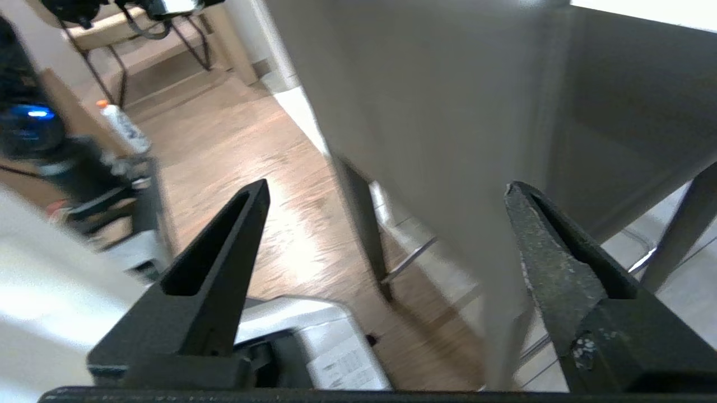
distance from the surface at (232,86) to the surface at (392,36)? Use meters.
Roughly 1.874 m
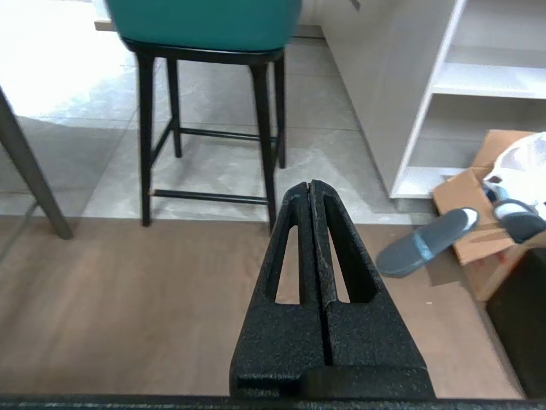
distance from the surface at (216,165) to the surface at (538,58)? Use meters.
Roughly 1.089 m
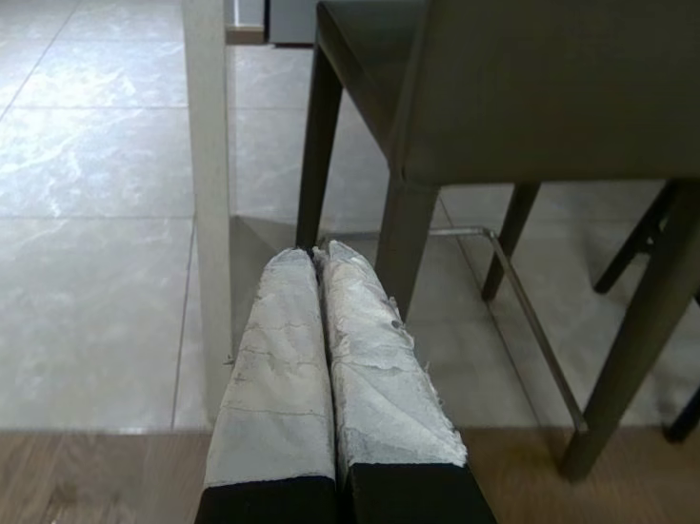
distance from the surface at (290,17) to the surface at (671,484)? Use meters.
Roughly 1.892 m
